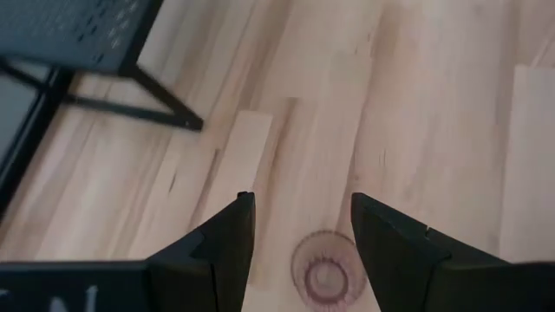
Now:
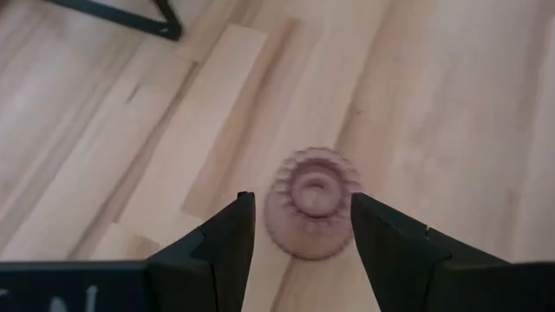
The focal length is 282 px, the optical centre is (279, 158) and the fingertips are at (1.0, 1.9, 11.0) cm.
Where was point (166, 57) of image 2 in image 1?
[193, 147]
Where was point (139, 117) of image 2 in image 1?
[179, 205]
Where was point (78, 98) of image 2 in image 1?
[131, 190]
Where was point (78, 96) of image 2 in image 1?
[131, 189]
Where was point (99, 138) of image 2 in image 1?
[153, 224]
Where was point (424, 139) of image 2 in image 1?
[413, 195]
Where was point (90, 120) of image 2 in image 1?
[144, 209]
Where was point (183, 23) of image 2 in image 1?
[201, 117]
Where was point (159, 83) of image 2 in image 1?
[191, 170]
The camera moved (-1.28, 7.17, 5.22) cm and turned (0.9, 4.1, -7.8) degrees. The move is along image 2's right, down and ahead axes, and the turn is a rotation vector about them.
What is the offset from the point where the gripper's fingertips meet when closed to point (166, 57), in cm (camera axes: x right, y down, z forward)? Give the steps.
Match in image 1: (193, 147)
Lens distortion: small
Corrected for the turn = (193, 147) rotated by (-0.9, -4.1, 7.8) degrees = (173, 138)
Disparity in y = 138 - 57 = 81 px
Pixels from centre = 138 - 158 = -20 px
Depth = (focal length · move down - pixels from centre · move ahead) / disparity = (282 · 7.17 - (-20) · 5.22) / 81 = (2021.94 - (-104.4)) / 81 = 2126.34 / 81 = 26.3 cm
Right of the camera ≈ -10.7 cm
Down from the camera ≈ -9.5 cm
From the fingertips = (right, down, depth) - fingertips = (-10.7, -9.5, 26.3) - (1.0, 1.9, 11.0) = (-11.7, -11.4, 15.3) cm
Is that point where the fingertips would close? no
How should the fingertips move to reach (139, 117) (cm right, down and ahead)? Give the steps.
Match in image 1: (179, 205)
Lens distortion: small
Corrected for the turn = (179, 205) rotated by (-0.9, -4.1, 7.8) degrees = (149, 195)
Disparity in y = 195 - 117 = 78 px
Pixels from centre = 195 - 158 = 37 px
Depth = (focal length · move down - pixels from centre · move ahead) / disparity = (282 · 7.17 - 37 · 5.22) / 78 = (2021.94 - 193.14) / 78 = 1828.8 / 78 = 23.4 cm
Right of the camera ≈ -11.7 cm
Down from the camera ≈ -3.5 cm
From the fingertips = (right, down, depth) - fingertips = (-11.7, -3.5, 23.4) - (1.0, 1.9, 11.0) = (-12.7, -5.4, 12.4) cm
Is that point where the fingertips would close? no
